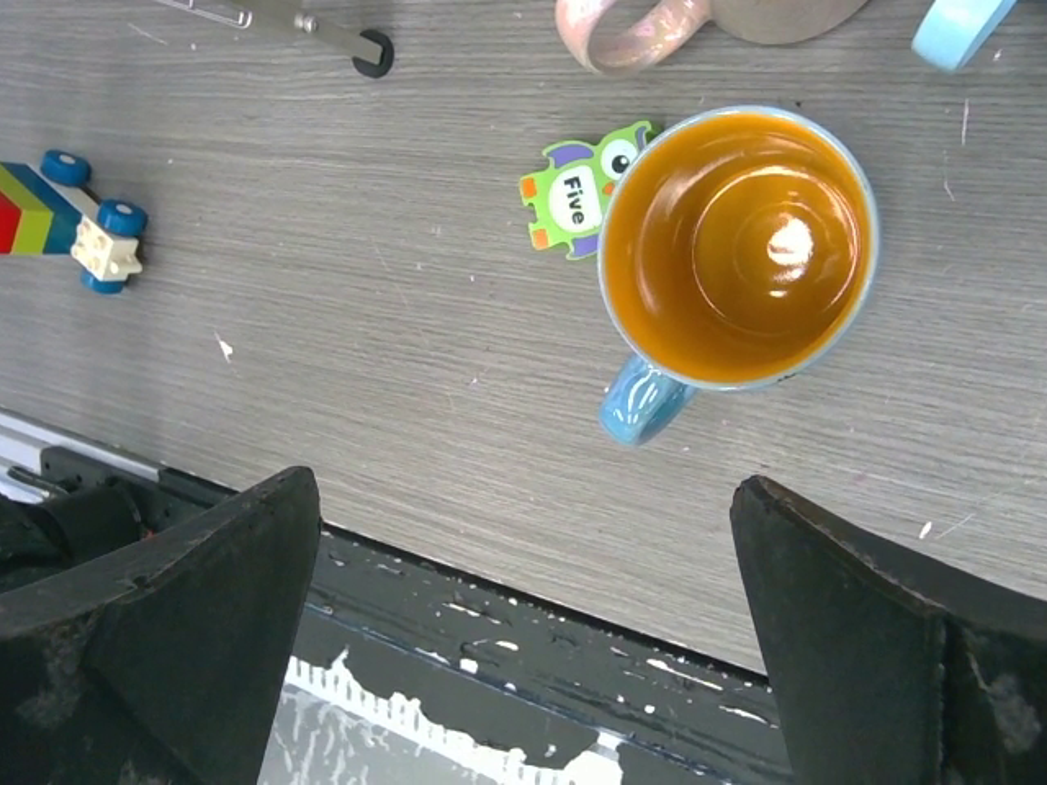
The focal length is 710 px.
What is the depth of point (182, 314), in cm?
48.6
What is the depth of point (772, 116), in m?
0.20
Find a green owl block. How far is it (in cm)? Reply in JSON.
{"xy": [568, 192], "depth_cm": 33.3}
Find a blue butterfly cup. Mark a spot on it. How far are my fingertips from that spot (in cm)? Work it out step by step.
Where the fingertips would meet: pixel (523, 487), depth ≈ 14.9 cm
Blue butterfly cup: pixel (650, 393), depth ≈ 24.9 cm
Forward = object depth − fingertip depth = 24.9 − 14.9 = 10.0 cm
Right of the fingertips ≈ 4.2 cm
Down from the fingertips ≈ -2.1 cm
Straight-line distance = √(forward² + right² + down²) = √(10.0² + 4.2² + (-2.1)²) = 11.0 cm
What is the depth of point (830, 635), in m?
0.10
